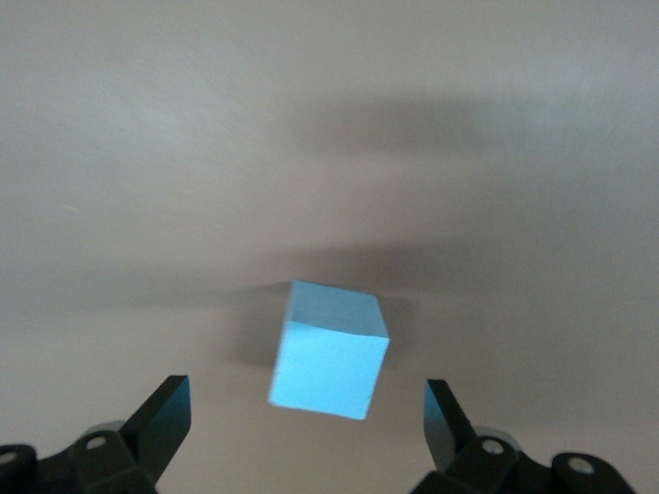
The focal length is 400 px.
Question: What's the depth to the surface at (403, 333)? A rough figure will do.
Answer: 0.29 meters.

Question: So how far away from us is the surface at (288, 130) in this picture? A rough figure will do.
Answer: Approximately 0.25 meters.

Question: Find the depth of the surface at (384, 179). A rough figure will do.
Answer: The depth is 0.26 meters.

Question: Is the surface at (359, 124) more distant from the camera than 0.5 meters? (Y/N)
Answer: N.

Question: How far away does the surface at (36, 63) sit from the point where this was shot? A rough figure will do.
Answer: That's 0.23 meters.

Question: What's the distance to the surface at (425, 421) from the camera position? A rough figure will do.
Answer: 0.15 meters.

